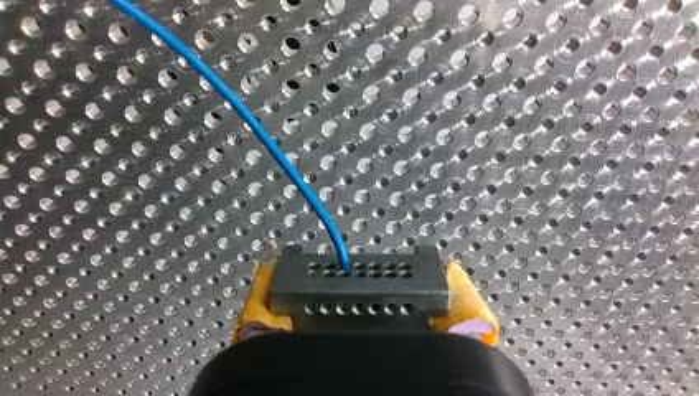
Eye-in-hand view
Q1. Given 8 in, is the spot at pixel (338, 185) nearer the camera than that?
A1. no

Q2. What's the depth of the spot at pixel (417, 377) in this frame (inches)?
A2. 3.0 in

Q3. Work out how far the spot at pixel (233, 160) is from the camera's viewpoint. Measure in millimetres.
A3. 270 mm

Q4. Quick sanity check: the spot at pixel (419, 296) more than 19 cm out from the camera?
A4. no

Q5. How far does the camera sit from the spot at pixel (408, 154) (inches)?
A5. 10.5 in

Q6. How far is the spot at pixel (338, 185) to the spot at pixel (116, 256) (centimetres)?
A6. 14.9 cm

